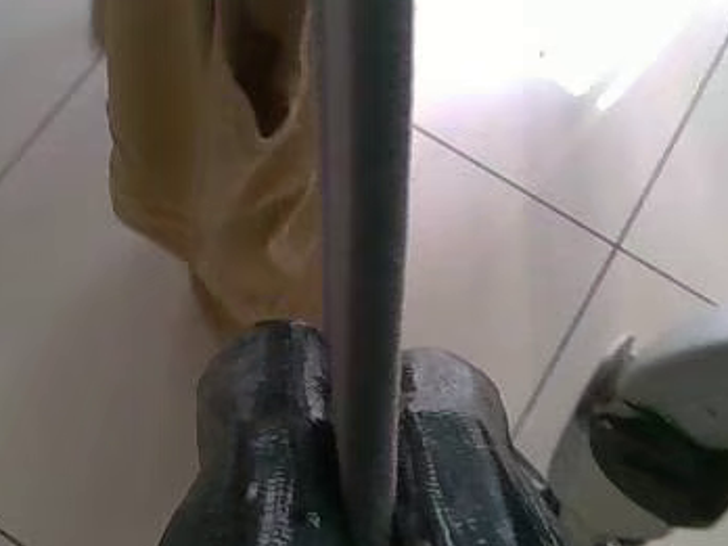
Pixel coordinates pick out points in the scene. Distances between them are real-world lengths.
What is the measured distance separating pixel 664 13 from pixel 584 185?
0.247 m

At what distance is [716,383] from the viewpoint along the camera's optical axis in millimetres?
402

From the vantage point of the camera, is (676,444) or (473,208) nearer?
(676,444)

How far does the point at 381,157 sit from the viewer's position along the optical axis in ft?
0.201

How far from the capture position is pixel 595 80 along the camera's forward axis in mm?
985

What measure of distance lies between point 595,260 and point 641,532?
42.1 cm

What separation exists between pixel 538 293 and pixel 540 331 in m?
0.040

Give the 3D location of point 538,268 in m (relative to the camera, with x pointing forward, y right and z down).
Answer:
(0.903, 0.178, -0.003)

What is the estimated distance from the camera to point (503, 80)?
0.972 meters

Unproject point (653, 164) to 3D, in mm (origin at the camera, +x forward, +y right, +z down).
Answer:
(960, 311, -117)

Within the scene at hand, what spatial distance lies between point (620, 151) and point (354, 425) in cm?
94.9

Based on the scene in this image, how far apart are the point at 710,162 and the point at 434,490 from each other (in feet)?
3.234

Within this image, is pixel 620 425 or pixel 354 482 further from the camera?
pixel 620 425

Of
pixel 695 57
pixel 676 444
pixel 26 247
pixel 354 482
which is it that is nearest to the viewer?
pixel 354 482

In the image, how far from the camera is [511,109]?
3.151ft

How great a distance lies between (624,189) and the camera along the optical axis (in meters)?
0.946

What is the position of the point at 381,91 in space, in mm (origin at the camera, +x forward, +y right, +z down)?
(61, 1, -13)

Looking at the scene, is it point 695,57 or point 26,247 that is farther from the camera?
point 695,57

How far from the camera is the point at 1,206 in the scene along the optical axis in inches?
32.01

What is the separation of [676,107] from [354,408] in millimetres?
1003

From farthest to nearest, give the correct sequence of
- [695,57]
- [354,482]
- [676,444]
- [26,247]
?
[695,57], [26,247], [676,444], [354,482]

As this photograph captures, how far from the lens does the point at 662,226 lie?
938 mm

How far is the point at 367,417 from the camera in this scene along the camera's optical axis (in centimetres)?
6.4
